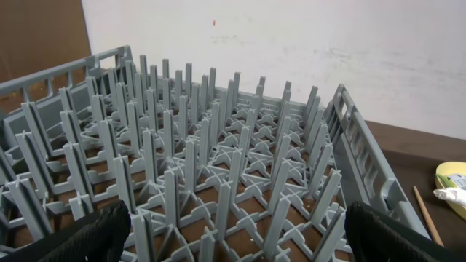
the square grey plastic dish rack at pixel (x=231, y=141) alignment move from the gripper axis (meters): 0.005 left, 0.122 down
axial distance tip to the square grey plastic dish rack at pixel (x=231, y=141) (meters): 0.287
